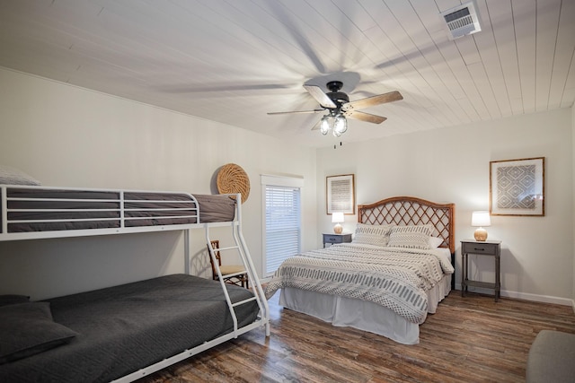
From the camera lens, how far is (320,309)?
3746mm

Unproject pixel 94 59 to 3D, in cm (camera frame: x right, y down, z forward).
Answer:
(-164, -112, 264)

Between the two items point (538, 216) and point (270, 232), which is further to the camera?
point (270, 232)

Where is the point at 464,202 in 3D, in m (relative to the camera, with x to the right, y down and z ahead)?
(2.74, 0.17, 4.80)

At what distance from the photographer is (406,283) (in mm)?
3111

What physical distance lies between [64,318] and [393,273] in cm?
300

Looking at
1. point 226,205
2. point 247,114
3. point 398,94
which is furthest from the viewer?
point 247,114

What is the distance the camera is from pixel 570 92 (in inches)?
137

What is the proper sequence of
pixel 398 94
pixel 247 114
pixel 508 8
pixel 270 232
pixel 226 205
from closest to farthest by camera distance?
1. pixel 508 8
2. pixel 398 94
3. pixel 226 205
4. pixel 247 114
5. pixel 270 232

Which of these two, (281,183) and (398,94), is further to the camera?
(281,183)

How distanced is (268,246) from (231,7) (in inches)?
161

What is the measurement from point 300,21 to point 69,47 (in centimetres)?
184

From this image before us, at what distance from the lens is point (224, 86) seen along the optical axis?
126 inches

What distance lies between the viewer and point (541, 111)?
4.22 meters

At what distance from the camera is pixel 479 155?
470 cm

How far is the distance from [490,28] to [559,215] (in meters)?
3.26

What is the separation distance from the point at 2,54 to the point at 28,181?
47.5 inches

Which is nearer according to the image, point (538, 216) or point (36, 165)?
point (36, 165)

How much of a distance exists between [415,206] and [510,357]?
2.79 meters

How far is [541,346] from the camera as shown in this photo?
6.48ft

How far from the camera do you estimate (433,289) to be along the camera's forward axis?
3.80 meters

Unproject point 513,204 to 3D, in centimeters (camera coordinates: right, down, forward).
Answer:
(319, 18, 439)

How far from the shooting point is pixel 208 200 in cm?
313
